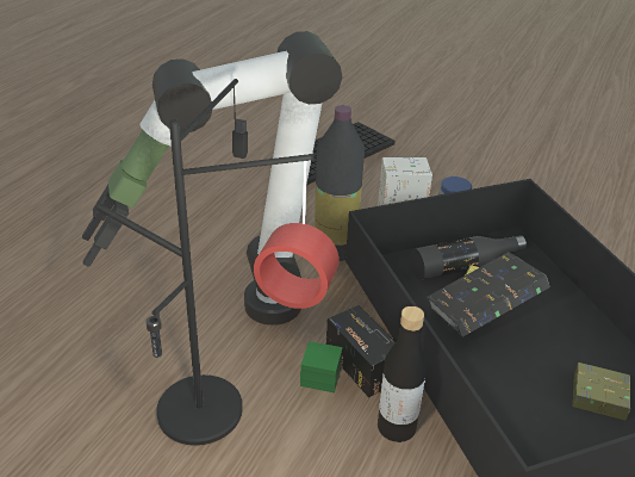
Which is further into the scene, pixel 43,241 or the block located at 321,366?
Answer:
pixel 43,241
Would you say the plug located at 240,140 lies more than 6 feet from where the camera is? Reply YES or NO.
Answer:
NO
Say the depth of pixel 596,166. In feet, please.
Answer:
5.8 feet
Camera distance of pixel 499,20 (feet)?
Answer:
8.4 feet
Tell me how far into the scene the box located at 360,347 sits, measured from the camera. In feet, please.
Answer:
3.8 feet
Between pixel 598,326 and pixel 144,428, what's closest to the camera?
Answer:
pixel 144,428
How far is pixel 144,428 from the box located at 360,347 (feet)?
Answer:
1.1 feet
